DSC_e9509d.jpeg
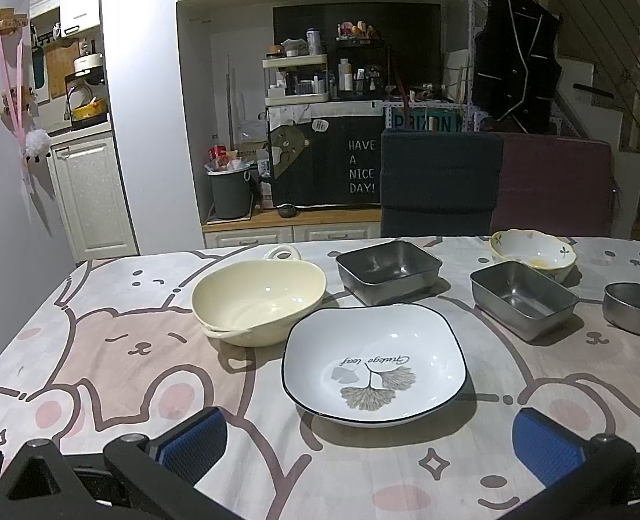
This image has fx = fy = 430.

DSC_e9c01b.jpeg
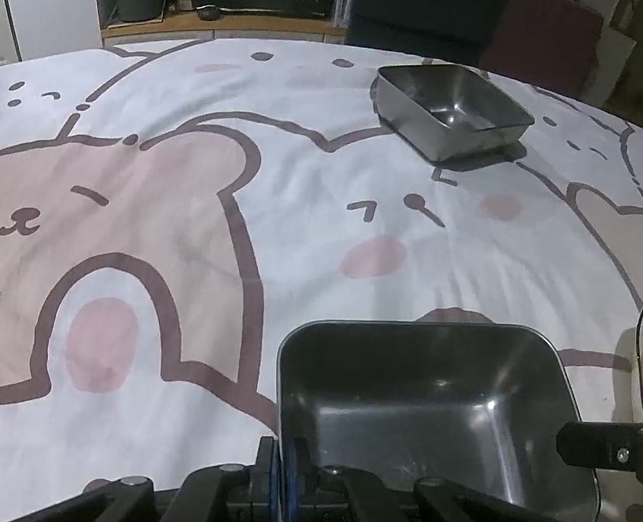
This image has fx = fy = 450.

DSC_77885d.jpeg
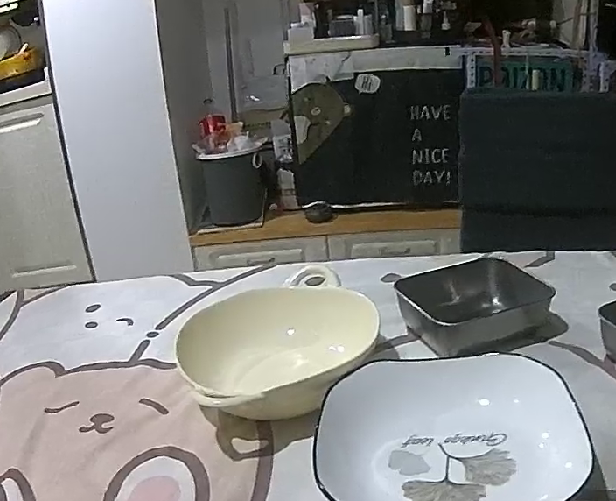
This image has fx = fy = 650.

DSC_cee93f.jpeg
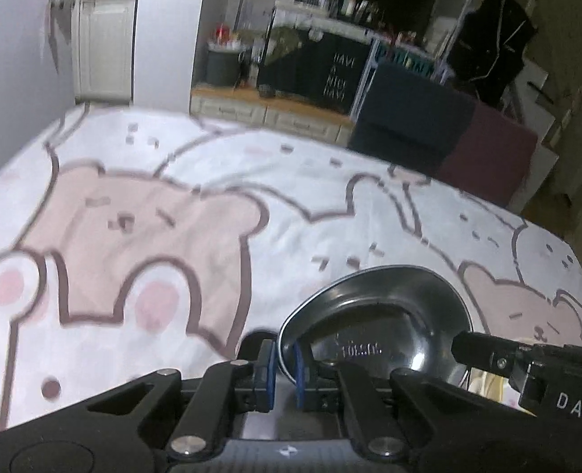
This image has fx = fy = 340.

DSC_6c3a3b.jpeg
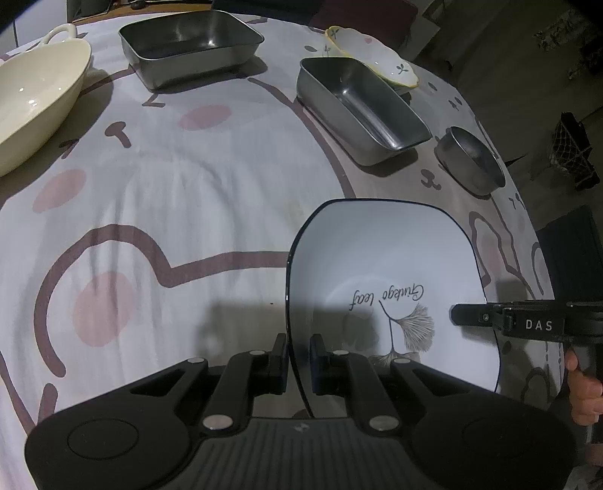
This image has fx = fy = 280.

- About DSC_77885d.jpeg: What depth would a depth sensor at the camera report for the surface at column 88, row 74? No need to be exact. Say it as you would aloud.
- seven feet
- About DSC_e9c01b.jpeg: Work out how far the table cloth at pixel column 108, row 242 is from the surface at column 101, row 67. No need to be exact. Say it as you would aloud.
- one foot
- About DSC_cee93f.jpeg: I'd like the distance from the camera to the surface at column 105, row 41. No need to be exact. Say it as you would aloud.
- six feet
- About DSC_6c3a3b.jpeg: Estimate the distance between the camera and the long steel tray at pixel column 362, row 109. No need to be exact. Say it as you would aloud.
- one foot
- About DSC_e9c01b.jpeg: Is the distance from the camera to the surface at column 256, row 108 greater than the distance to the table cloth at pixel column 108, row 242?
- yep
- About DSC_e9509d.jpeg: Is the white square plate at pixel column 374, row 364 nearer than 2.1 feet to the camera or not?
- yep
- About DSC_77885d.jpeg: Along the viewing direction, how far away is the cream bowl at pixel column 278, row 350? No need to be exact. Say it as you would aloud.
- two feet
